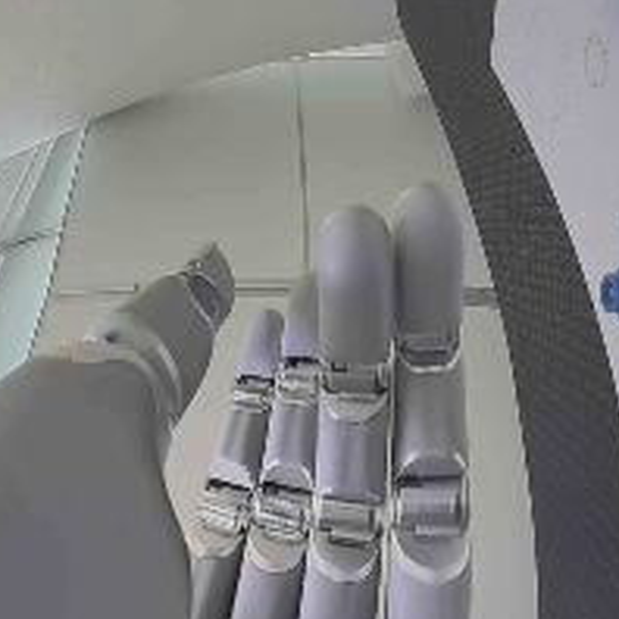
**How much distance separates the camera from the spot at <89, 295>? Use meters. Roughly is fine. Tell me briefly.**
The camera depth at the spot at <89, 295> is 1.3 m.

**What distance is the spot at <420, 135> from the camera at? Use meters. Roughly is fine. Use a full sentence.**
The camera is separated from the spot at <420, 135> by 1.4 m.

**If you stretched a string from the spot at <89, 295> straight to the spot at <170, 20>, how long would it be? Use meters. Roughly is fine. Use a full sentence.**
In the real scene, the spot at <89, 295> and the spot at <170, 20> are separated by 0.8 m, point to point.

**Distance of the spot at <14, 204> from the lens? Use meters. Roughly is fine. Use a full sentence.**
Seen from the camera, the spot at <14, 204> lies at a depth of 1.8 m.

**How far off is the spot at <170, 20> from whoever took this picture? Use meters. Roughly is fine. Use a full sentence.**
In this image, the depth of the spot at <170, 20> is roughly 1.0 m.

**Relative to the spot at <314, 204>, how far back does the spot at <95, 161> sit? Use meters. Roughly is fine. Use a full sentence.**
The spot at <95, 161> is more remote from the camera than the spot at <314, 204> by 0.3 m.

**Tell me if the spot at <361, 60> is nearer to the camera than 0.8 m.**
No.

